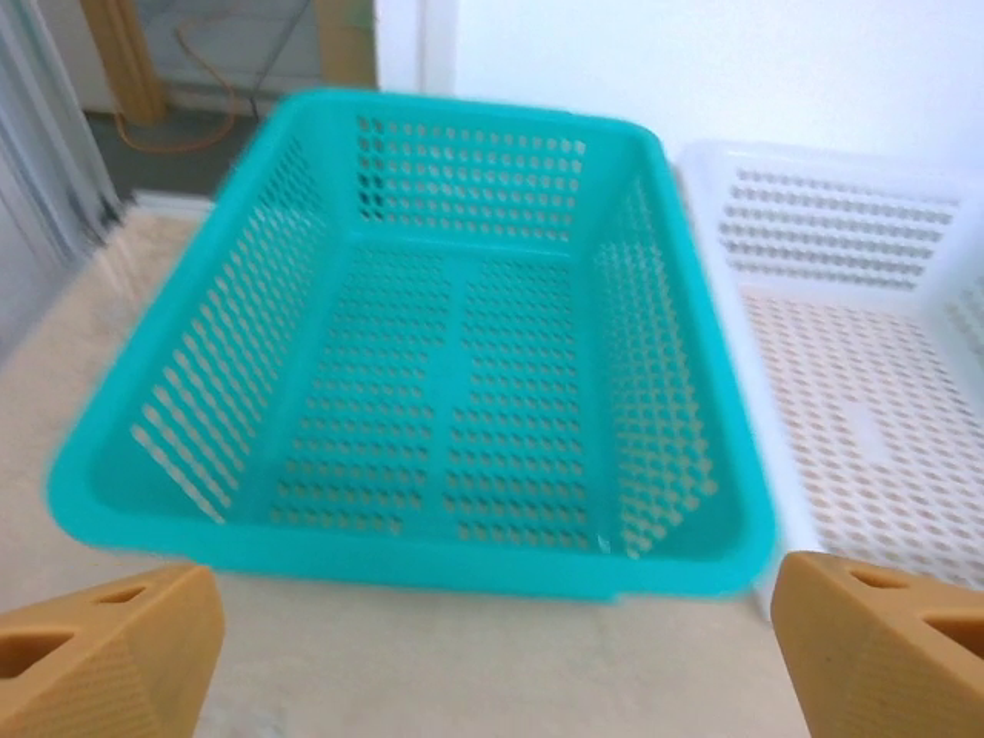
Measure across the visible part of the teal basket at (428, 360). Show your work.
Actual span ≈ 26.1 cm
Opposite edges: (144, 317), (731, 370)
Apparent span = √((731 - 144)² + (370 - 317)²) = 589 px
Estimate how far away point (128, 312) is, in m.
0.41
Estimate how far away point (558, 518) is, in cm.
32.4
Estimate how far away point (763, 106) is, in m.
0.48
